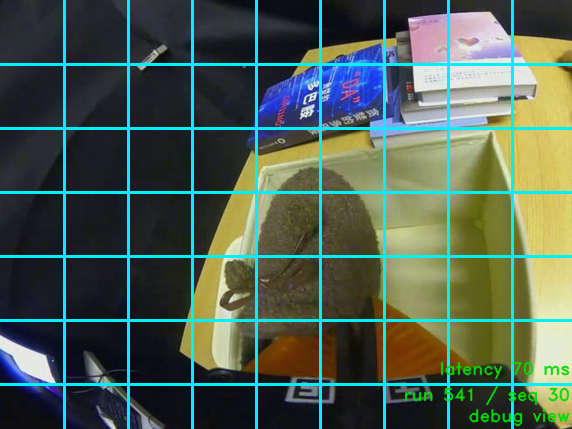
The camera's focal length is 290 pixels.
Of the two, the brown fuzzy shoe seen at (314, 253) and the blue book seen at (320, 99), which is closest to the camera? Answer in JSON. {"value": "brown fuzzy shoe"}
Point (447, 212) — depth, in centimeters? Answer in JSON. {"value_cm": 27.9}
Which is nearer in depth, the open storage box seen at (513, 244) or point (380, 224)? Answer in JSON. {"value": "open storage box seen at (513, 244)"}
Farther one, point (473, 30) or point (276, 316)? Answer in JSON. {"value": "point (473, 30)"}
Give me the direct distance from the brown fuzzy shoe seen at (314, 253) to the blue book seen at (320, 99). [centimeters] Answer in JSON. {"value_cm": 39.1}
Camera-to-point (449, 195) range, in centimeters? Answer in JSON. {"value_cm": 24.7}
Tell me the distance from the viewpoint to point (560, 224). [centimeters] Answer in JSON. {"value_cm": 22.9}
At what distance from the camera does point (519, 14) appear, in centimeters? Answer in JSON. {"value_cm": 31.9}
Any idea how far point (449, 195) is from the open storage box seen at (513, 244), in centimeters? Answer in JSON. {"value_cm": 10.9}
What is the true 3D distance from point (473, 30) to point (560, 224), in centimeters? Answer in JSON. {"value_cm": 37.6}
